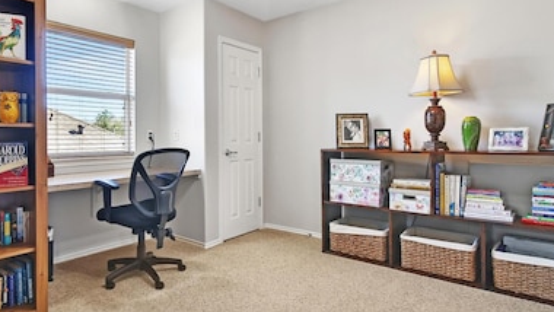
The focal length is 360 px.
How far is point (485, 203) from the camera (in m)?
2.643
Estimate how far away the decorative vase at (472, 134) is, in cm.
275.0
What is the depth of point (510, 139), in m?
2.662
